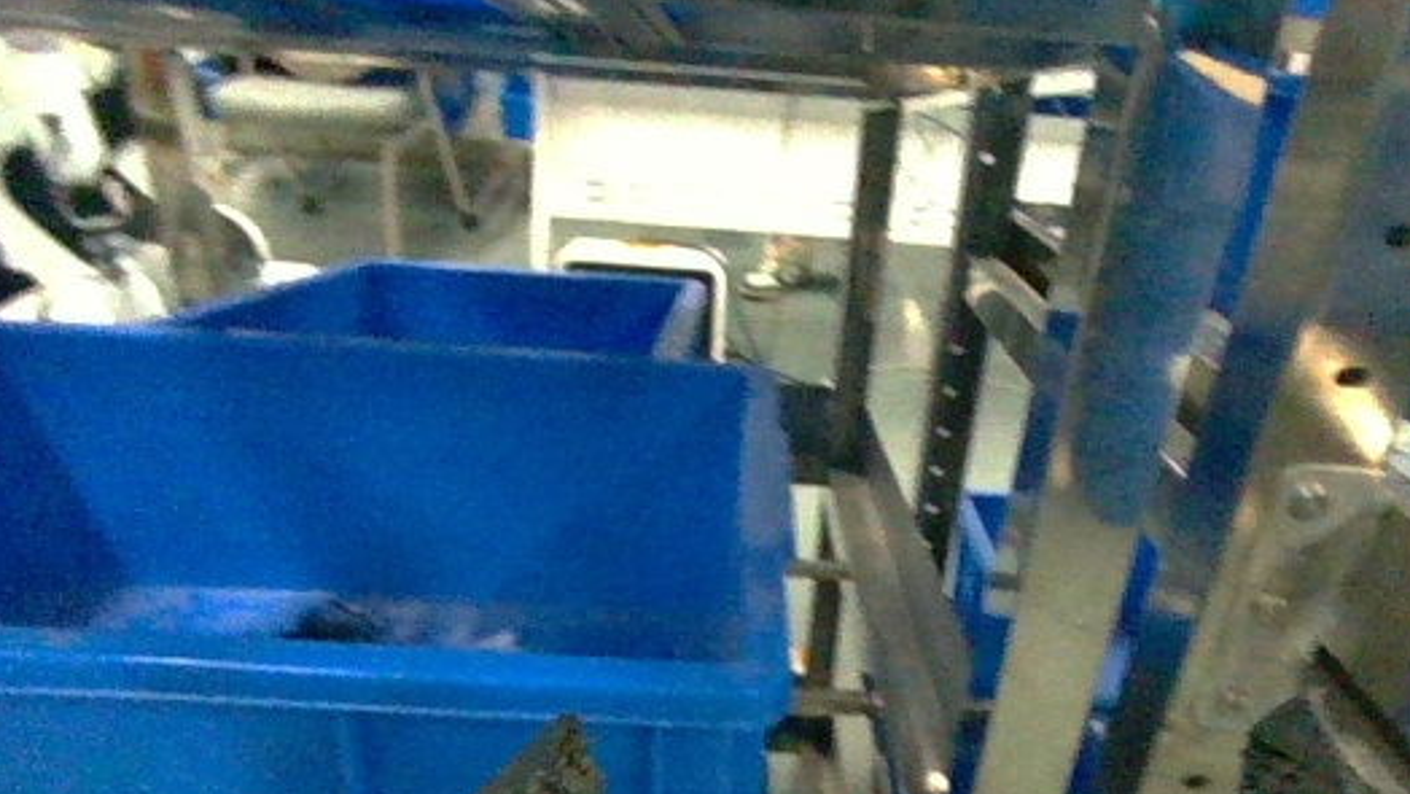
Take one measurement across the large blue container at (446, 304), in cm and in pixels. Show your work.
Actual size ≈ 35.4 cm
Edges: (255, 294), (698, 318)
Size in the image = √((698 - 255)² + (318 - 294)²) = 444 px
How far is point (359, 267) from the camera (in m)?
1.048
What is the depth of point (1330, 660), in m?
0.434
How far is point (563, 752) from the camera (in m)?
0.094
